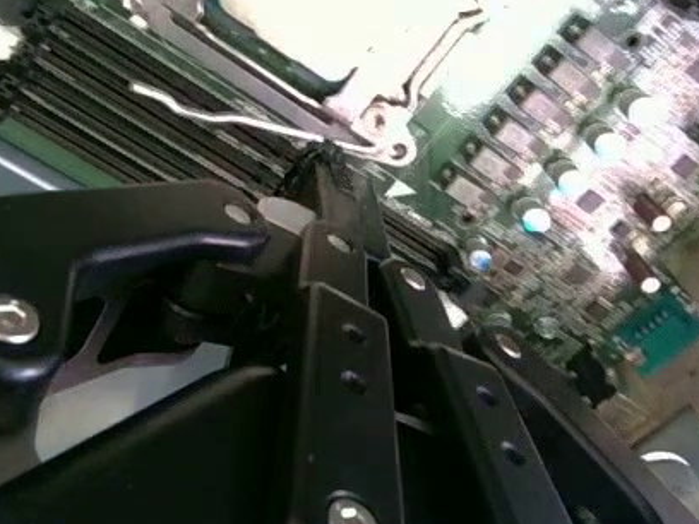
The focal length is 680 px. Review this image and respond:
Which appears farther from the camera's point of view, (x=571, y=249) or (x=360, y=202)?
(x=571, y=249)

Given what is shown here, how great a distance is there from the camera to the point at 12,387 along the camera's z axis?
0.068 meters

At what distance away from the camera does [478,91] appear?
0.192 metres

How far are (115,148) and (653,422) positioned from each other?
0.617ft

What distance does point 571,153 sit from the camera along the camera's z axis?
0.670 feet

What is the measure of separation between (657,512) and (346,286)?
5.4 cm

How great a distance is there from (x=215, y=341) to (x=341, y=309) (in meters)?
0.027

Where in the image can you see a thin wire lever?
[249, 120]

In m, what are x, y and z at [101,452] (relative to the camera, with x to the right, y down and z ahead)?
(-0.025, 0.019, 0.068)

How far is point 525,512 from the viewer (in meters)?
0.079

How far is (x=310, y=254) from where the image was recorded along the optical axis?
0.376 ft

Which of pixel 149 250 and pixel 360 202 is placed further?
pixel 360 202

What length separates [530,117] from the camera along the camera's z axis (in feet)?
0.629

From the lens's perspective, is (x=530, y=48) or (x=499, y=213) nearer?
(x=530, y=48)

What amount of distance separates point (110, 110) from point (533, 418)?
138 mm

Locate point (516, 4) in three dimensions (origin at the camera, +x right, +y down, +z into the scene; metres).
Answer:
(0.043, -0.067, 0.179)

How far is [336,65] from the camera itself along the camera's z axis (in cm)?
17.8

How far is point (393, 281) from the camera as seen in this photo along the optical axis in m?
0.126
